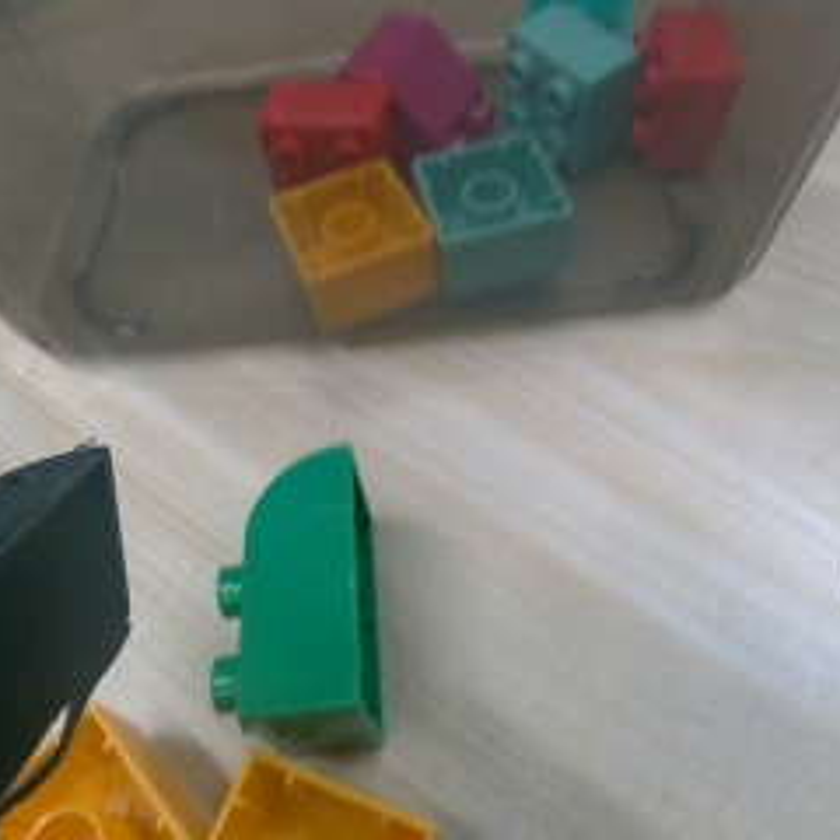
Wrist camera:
Prompt: What would the green curved brick @ [309, 607] measure tip to tip?
Response: 47 mm

Prompt: For this image, determine the depth of the green curved brick @ [309, 607].
Response: 124 mm

